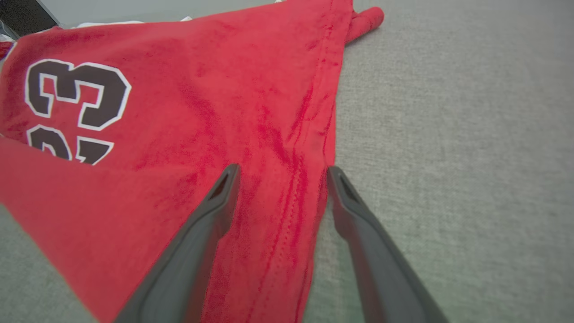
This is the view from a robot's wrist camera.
[request] Is the point at (203, 248) less than 30 millimetres out from the lens? (Y/N)
[reply] N
[request] Measured from the camera, is the point at (337, 128) farther than the point at (376, 213)? (Y/N)
[reply] Y
[request] Along the viewing direction, how far away is the grey fabric-covered worktop at (449, 134)?
[reply] 115 millimetres
[request] Determine whether the point at (317, 106) or the point at (459, 179) is closer to the camera.
[reply] the point at (459, 179)
[request] So is the point at (284, 97) further from the camera than 80 millimetres, would you say? (Y/N)
[reply] Y
